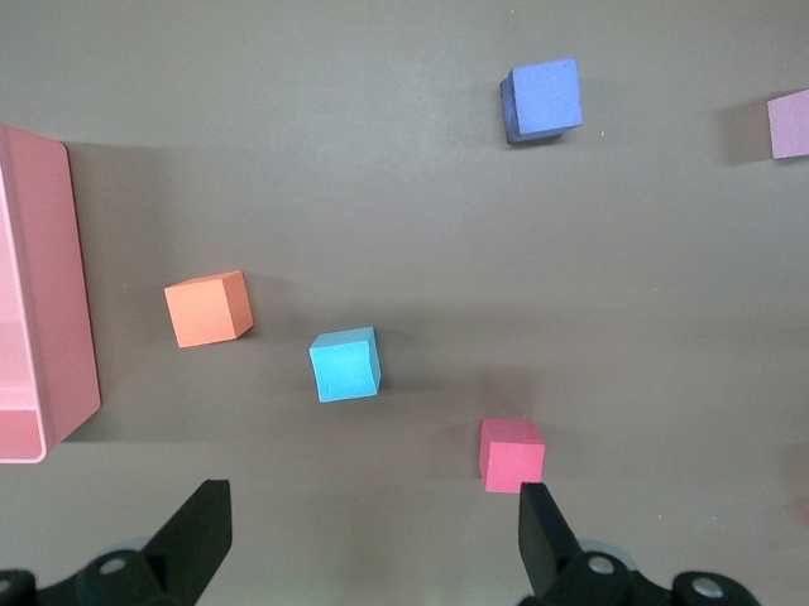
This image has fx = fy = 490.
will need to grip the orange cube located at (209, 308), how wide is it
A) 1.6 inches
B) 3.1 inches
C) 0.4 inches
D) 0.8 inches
B
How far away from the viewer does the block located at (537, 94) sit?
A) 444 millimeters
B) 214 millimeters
A
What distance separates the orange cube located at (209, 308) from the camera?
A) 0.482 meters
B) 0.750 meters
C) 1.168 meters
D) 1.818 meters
A
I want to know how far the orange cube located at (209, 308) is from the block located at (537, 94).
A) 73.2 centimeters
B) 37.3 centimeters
B
